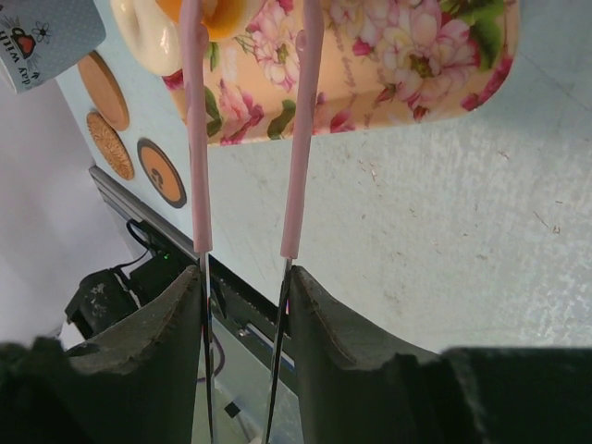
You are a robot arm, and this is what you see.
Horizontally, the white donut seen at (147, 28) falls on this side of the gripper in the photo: left
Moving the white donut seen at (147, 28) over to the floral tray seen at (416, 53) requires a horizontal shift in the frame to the right.
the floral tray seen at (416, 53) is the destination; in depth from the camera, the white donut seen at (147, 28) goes closer
